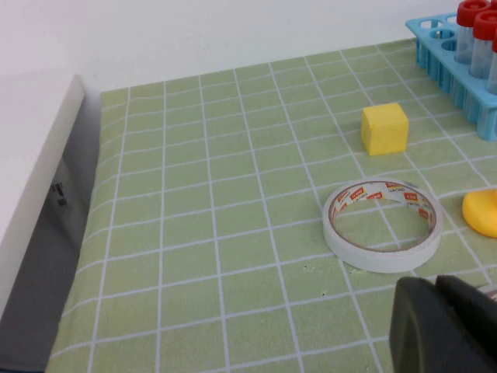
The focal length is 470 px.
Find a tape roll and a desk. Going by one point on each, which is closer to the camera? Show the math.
Tape roll: pixel (380, 252), depth ~ 37.1 cm
Desk: pixel (218, 233), depth ~ 43.8 cm
Depths: 37.1 < 43.8
Closer to the camera: tape roll
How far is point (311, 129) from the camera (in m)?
0.551
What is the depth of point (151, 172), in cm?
52.8
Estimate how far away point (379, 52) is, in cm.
67.3
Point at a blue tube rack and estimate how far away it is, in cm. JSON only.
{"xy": [443, 69], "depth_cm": 56.0}
